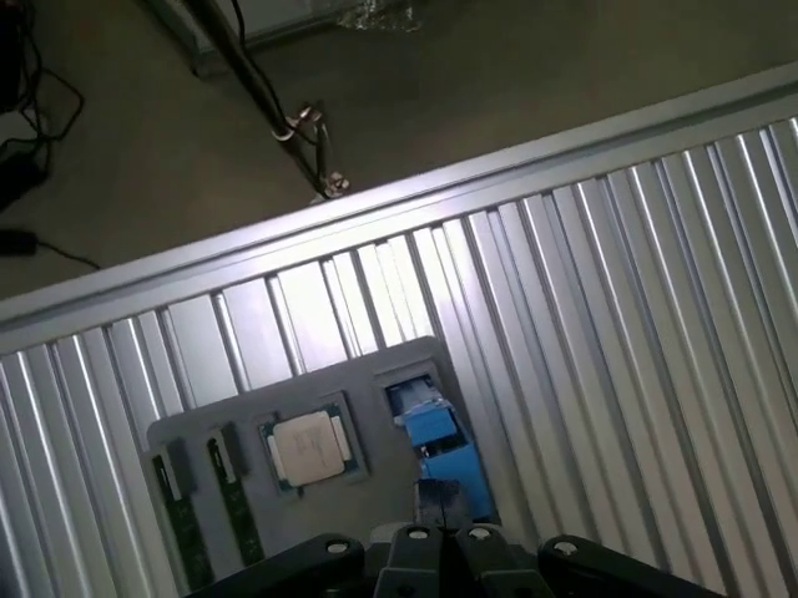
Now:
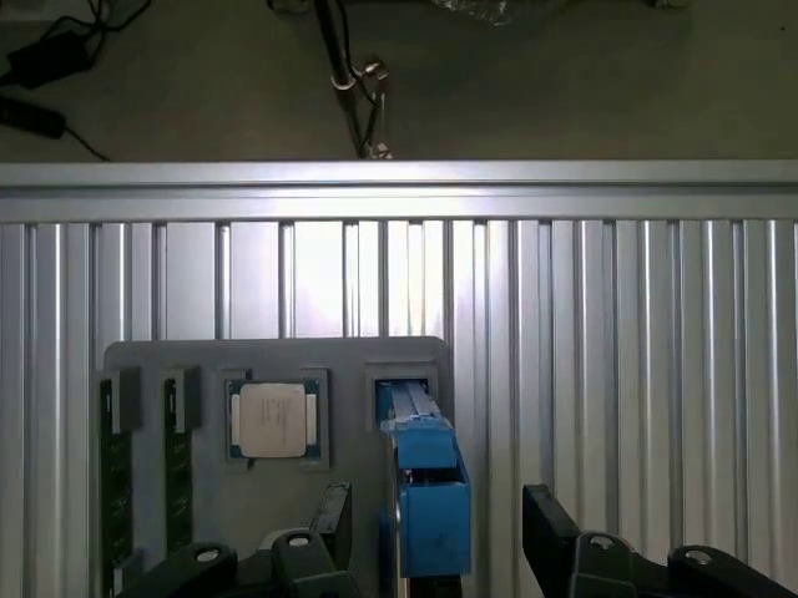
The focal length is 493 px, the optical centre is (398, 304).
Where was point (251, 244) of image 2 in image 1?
[245, 303]
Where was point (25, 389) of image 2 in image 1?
[87, 486]
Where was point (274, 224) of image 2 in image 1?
[260, 280]
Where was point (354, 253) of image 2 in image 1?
[336, 284]
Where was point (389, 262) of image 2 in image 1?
[368, 283]
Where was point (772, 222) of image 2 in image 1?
[686, 153]
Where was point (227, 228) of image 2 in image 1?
[221, 295]
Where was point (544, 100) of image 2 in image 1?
[473, 86]
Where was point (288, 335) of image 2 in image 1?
[300, 372]
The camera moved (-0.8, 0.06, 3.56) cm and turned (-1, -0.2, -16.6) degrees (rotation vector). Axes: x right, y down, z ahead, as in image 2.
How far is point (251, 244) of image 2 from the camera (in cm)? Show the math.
Match in image 1: (245, 303)
Lens distortion: small
Without the rotation = (245, 303) rotated by (1, 0.2, 16.6) degrees = (255, 251)
Shift in y = 251 - 244 = 7 px, too small to triangulate
Depth by eye ≈ 29.9 cm
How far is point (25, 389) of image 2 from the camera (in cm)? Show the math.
Match in image 1: (87, 486)
Lens distortion: small
Without the rotation = (87, 486) rotated by (1, 0.2, 16.6) degrees = (53, 381)
Shift in x = 53 - 25 = 28 px
Pixels from centre = 53 - 398 = -345 px
Depth = (focal length × move right - pixels from centre × move ahead) / shift = (493 × (-0.8) - (-345) × 3.56) / 28 = (-394.4 - (-1228.2)) / 28 = 833.8 / 28 = 29.8 cm
